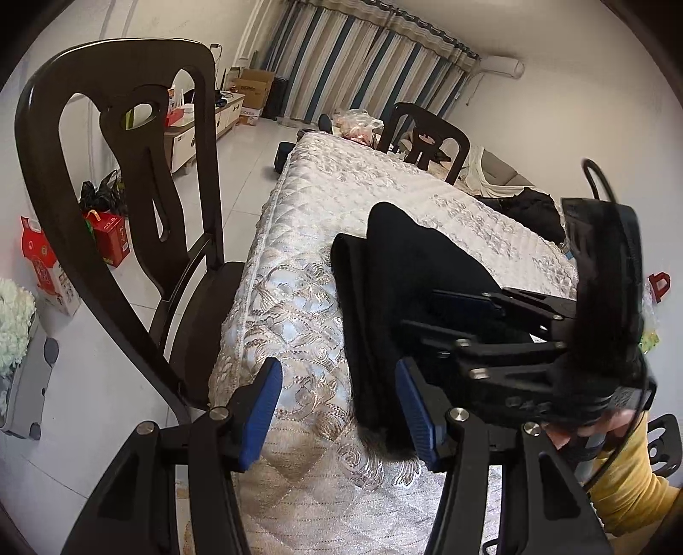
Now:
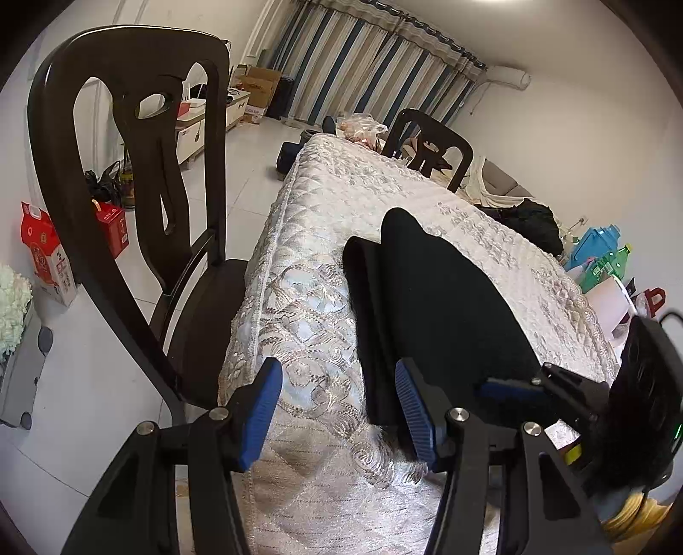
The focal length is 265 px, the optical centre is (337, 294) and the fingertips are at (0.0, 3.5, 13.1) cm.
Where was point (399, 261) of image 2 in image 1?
[384, 257]
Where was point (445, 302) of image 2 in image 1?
[437, 295]
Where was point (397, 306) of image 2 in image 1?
[384, 302]
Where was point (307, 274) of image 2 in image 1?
[293, 274]
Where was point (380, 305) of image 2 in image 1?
[363, 303]
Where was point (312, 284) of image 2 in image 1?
[298, 283]
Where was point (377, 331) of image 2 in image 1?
[361, 330]
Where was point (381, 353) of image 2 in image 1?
[365, 353]
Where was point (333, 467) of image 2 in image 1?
[318, 469]
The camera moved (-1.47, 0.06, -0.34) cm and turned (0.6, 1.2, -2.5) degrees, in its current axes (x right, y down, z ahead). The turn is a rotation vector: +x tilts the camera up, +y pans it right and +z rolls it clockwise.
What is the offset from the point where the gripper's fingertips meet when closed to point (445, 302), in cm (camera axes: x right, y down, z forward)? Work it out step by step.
Same point in image 1: (437, 295)
Lens distortion: too large to triangulate
Depth by eye: about 23.2 cm
Right of the camera: about 10.1 cm
Down from the camera: about 0.7 cm
Offset = (right, down, depth) - fingertips = (10.1, 0.7, 23.2) - (0.0, 3.5, 13.1) = (10.1, -2.8, 10.1) cm
Would closing now pinch that exact spot? no
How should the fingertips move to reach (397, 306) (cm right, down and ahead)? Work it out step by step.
Same point in image 1: (384, 302)
Lens distortion: small
Corrected for the turn = (384, 302) rotated by (-0.6, -1.2, 2.5) degrees = (378, 307)
Shift in x = 378 - 397 = -19 px
Pixels from centre = 378 - 337 = 41 px
Depth = (focal length * move right - pixels from centre * move ahead) / shift = (265 * (-1.47) - 41 * (-0.34)) / (-19) = (-389.55 - (-13.94)) / (-19) = -375.61 / (-19) = 19.8 cm
Right of the camera = (x - centre x) * depth / focal length = (397 - 337) * 19.8 / 265 = 4.5 cm
Down from the camera = (y - centre y) * depth / focal length = (306 - 294) * 19.8 / 265 = 0.9 cm
Offset = (right, down, depth) - fingertips = (4.5, 0.9, 19.8) - (0.0, 3.5, 13.1) = (4.5, -2.6, 6.7) cm
Would closing now pinch that exact spot? no
